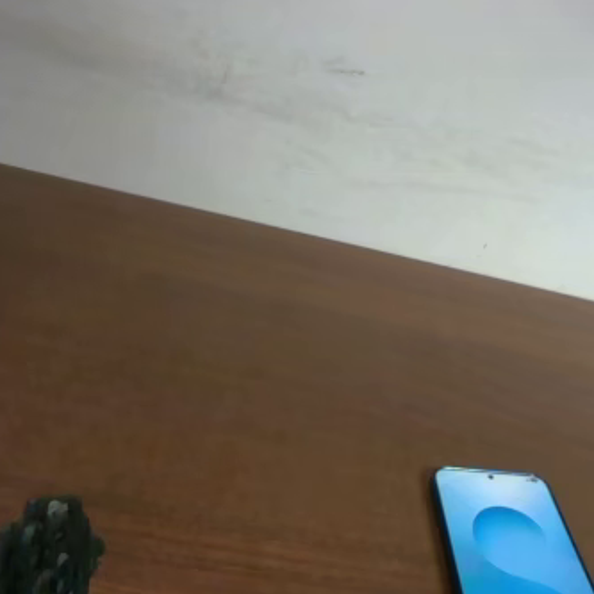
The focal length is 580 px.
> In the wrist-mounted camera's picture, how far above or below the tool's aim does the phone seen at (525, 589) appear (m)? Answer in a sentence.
In the gripper frame, the vertical correction needed to align with the phone seen at (525, 589) is 0.180 m down.
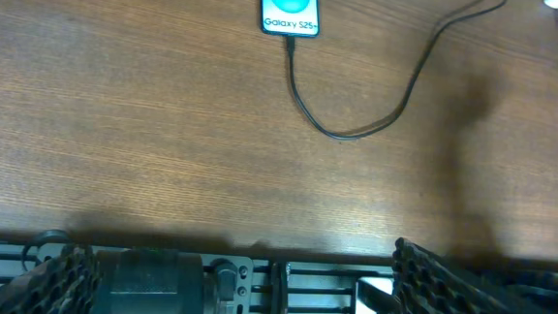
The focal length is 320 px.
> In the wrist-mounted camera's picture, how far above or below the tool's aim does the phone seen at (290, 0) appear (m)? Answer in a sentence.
In the gripper frame, the vertical correction needed to align with the phone seen at (290, 0) is 0.067 m up.
